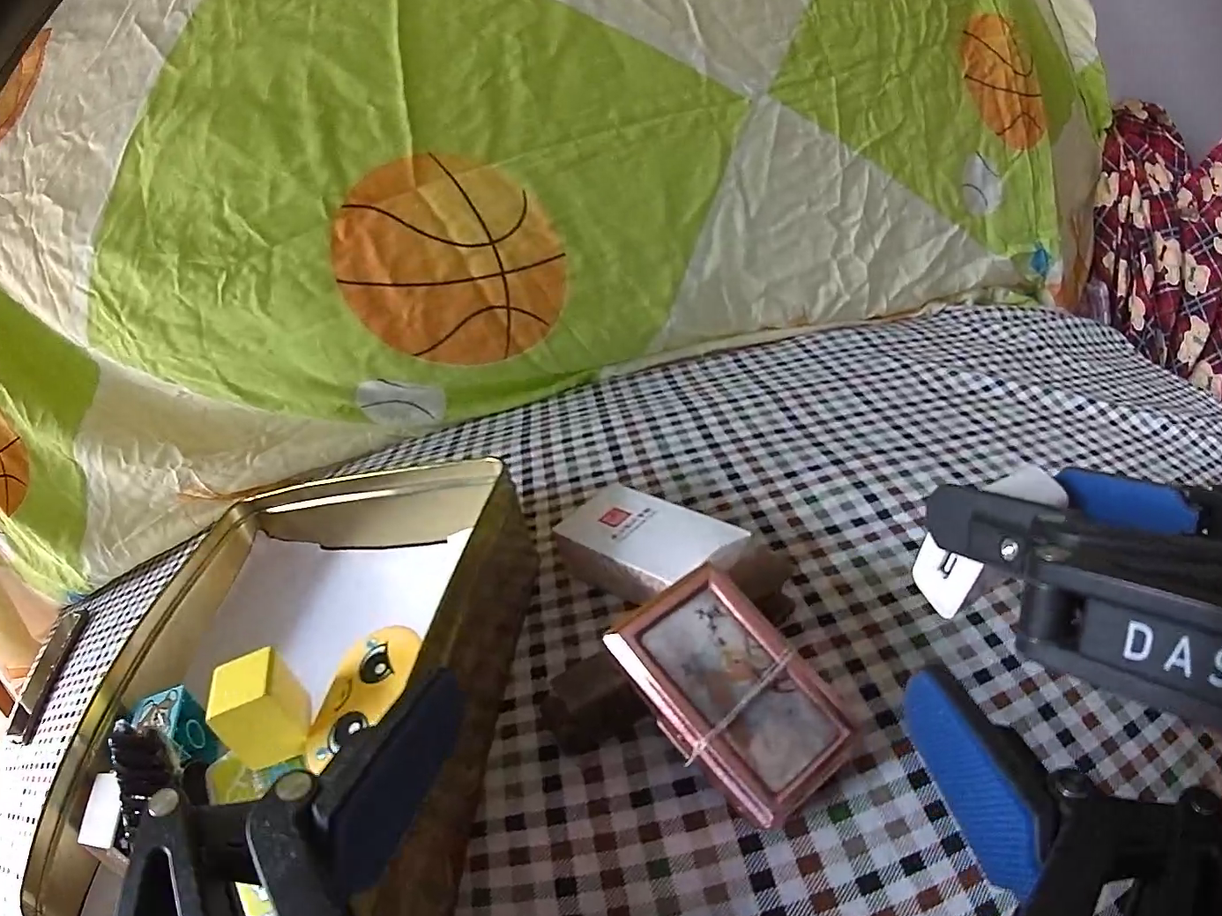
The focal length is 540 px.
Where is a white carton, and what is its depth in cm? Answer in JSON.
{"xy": [651, 545], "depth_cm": 20.7}
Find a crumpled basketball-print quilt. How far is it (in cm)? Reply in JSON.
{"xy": [453, 179], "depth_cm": 26.9}
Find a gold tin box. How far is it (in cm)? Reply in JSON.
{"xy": [488, 584], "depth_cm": 18.6}
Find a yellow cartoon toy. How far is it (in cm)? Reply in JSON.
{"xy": [364, 690], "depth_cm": 14.4}
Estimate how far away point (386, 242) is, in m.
0.273
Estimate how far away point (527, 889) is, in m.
0.124
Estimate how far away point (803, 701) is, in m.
0.142
